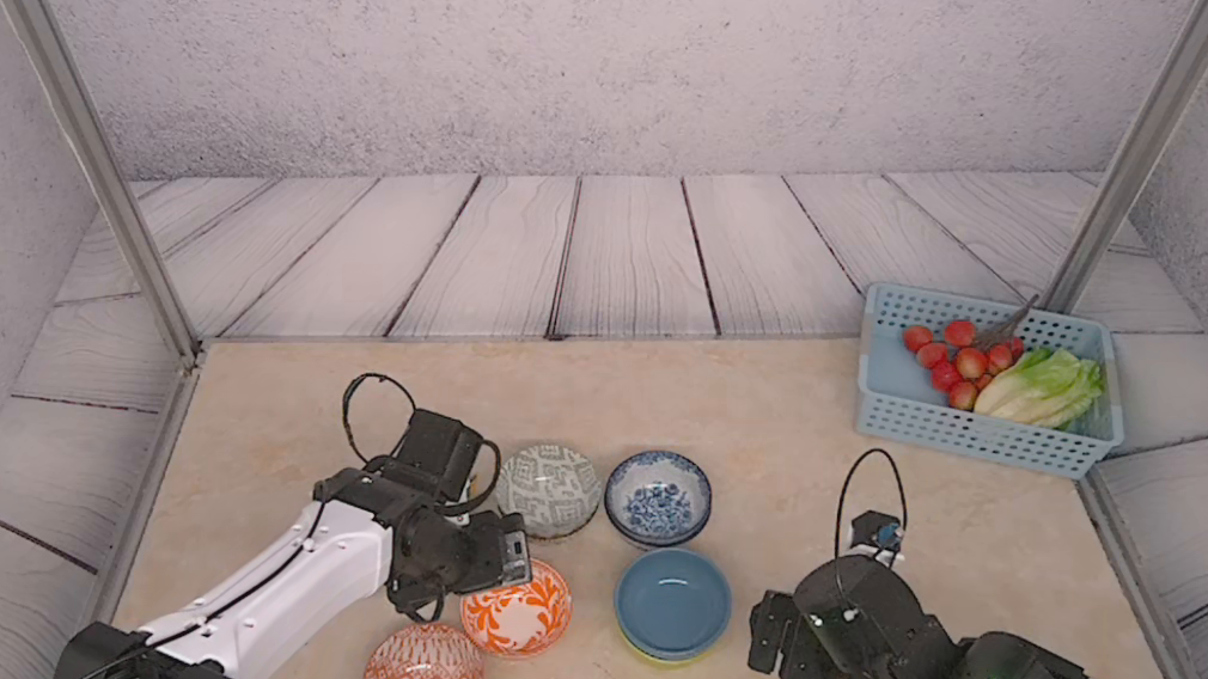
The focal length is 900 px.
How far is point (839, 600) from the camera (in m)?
0.587
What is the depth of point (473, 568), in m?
0.794
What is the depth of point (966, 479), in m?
1.086
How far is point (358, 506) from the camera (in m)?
0.628
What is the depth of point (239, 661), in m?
0.483
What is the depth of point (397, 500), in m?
0.647
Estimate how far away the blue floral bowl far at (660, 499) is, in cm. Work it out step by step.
Physical size ≈ 12.2 cm
Endpoints: (605, 499), (714, 499)
Size in the image = 714 - 605 = 109 px
Depth = focal length · physical size / size in the image = 900 · 12.2 / 109 = 100.7 cm
